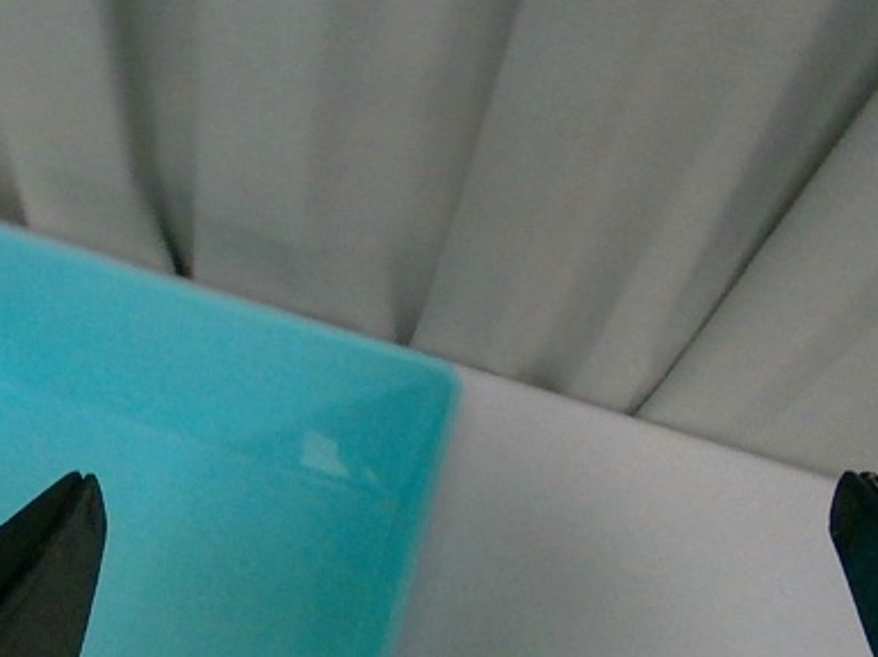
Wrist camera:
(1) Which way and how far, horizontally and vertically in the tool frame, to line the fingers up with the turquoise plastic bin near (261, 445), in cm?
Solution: 6.3 to the left; 21.7 down
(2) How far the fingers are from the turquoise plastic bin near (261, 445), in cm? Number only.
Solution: 34.9
